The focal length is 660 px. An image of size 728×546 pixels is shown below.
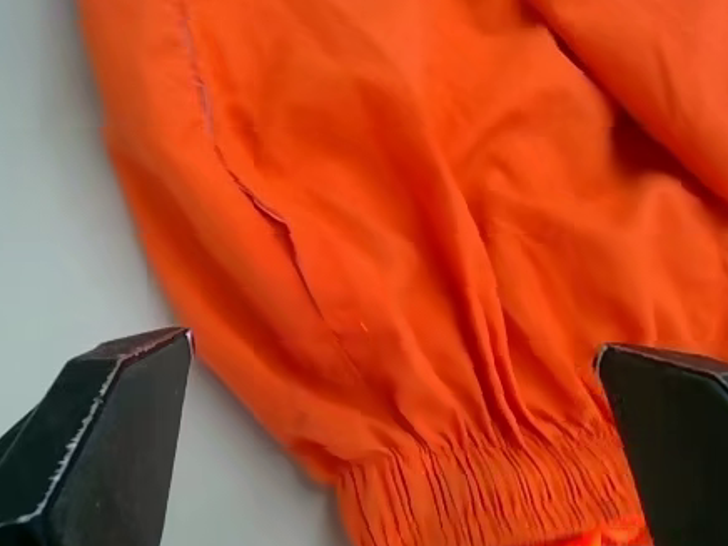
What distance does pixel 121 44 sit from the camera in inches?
6.41

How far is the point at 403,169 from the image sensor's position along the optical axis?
0.175 meters

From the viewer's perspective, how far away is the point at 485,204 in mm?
194

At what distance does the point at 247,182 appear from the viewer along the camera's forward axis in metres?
0.162

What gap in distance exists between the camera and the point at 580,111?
21.7 cm

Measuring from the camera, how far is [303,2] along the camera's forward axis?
0.182 metres

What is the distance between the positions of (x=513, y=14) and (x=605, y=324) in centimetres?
10.6

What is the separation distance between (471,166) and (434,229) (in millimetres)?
34

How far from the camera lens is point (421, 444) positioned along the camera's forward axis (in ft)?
0.537

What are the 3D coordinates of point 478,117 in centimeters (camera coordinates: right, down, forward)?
(3.4, -4.7, 20.4)

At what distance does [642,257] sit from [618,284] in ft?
0.043

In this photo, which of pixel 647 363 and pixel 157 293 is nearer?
pixel 647 363

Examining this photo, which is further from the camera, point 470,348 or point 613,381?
point 470,348

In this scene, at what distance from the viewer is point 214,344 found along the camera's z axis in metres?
0.161

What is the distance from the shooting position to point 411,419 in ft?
0.531

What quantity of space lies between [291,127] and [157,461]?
0.362 ft

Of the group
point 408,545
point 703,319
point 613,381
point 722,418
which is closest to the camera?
point 722,418

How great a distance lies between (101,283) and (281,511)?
0.250ft

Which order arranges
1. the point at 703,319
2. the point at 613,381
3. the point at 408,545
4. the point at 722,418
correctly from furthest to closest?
the point at 703,319, the point at 408,545, the point at 613,381, the point at 722,418

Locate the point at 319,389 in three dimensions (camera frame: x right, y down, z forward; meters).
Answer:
(-0.011, 0.029, 0.162)

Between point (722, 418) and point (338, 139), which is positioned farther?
point (338, 139)

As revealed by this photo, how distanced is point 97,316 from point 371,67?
9.6 cm

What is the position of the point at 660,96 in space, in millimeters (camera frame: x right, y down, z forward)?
(94, -56, 215)
